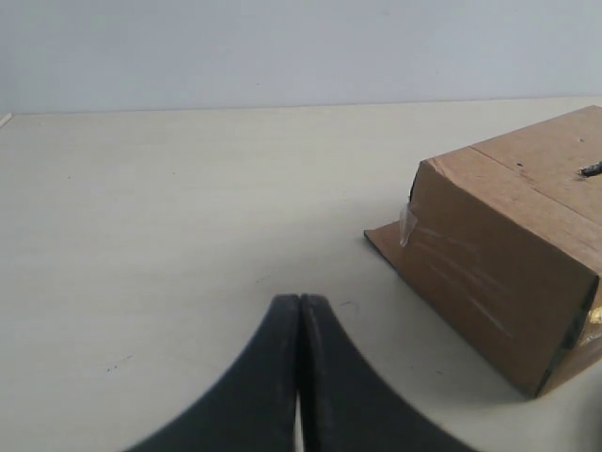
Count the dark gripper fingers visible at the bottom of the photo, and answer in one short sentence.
There are two gripper fingers.
Between the box seen at <508, 245> and point <477, 213>, how far is it? [cm]
approx. 2.6 cm
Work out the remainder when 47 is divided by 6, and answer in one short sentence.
The remainder is 5.
How much more distant than point <526, 284> is point <432, 341>? [cm]
approx. 5.4 cm
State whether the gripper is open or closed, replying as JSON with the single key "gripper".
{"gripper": "closed"}
Taking 10 cm as the threshold, is the box seen at <508, 245> beyond it from the camera?
yes
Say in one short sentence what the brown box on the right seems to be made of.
It seems to be made of cardboard.
